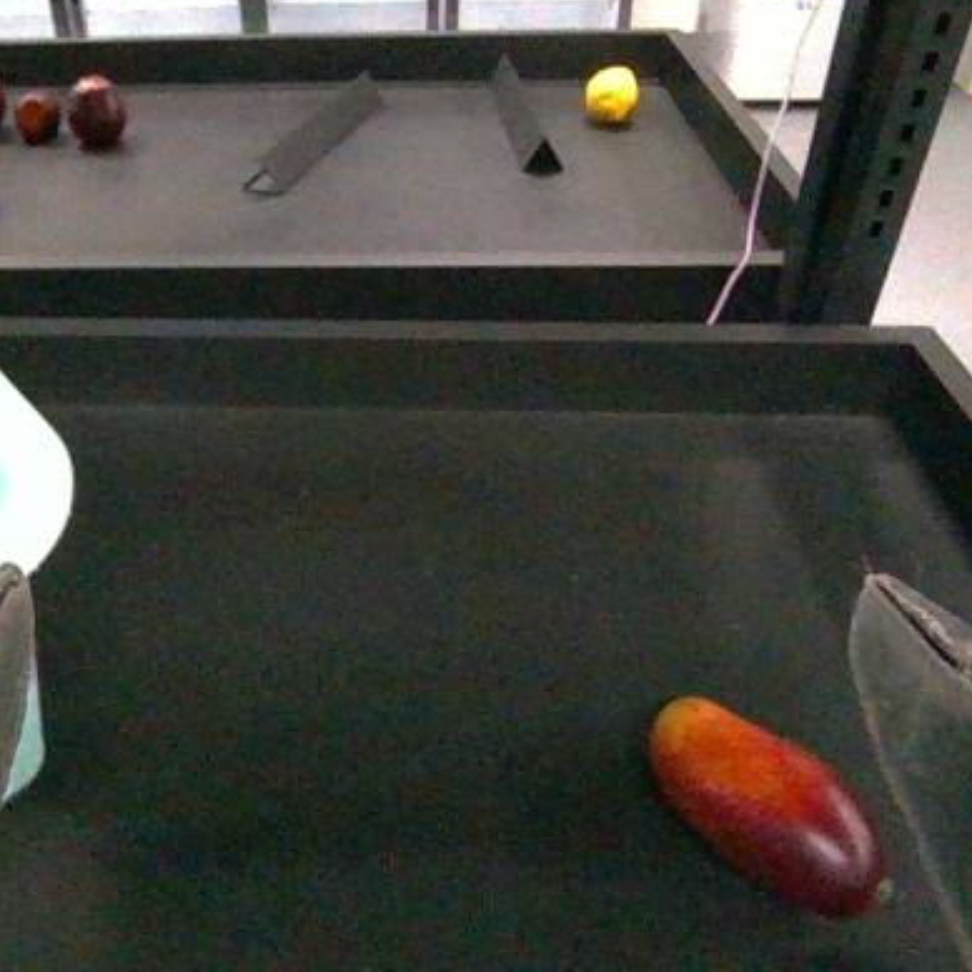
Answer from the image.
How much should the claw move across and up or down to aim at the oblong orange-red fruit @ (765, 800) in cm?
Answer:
right 18.4cm, then down 33.7cm
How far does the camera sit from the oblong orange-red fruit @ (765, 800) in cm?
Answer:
47.0cm
